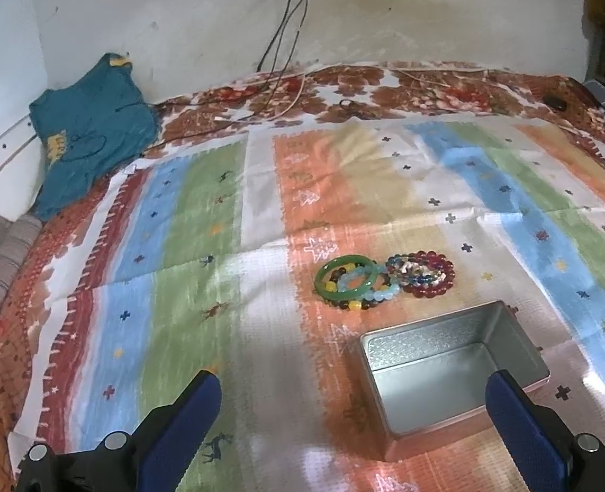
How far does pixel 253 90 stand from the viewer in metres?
0.923

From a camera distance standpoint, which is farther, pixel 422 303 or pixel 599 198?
pixel 599 198

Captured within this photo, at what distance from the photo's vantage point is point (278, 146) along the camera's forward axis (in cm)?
65.4

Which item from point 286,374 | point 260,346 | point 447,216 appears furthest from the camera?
point 447,216

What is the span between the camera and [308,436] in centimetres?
23.1

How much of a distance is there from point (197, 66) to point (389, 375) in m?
1.055

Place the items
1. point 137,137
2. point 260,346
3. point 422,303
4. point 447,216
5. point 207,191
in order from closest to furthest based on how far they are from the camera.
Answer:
point 260,346, point 422,303, point 447,216, point 207,191, point 137,137

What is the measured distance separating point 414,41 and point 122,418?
3.922 ft

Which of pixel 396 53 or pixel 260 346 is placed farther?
pixel 396 53

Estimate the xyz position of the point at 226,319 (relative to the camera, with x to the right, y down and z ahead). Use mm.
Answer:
(-85, 79, 345)

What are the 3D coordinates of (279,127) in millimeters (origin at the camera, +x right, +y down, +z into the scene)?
(-60, -281, 742)

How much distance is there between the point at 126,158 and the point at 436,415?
0.860 m

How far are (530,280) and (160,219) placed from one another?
0.561m

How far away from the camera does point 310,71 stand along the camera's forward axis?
0.935m

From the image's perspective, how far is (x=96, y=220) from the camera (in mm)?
567

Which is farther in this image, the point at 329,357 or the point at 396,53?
the point at 396,53

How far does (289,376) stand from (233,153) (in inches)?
20.19

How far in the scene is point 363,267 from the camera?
38.7 cm

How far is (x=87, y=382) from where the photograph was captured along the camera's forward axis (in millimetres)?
297

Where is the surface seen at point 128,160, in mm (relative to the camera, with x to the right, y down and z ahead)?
(-450, -226, 734)

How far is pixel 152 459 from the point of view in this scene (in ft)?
0.204

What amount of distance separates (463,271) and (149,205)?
537mm

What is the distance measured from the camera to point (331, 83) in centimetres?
89.7
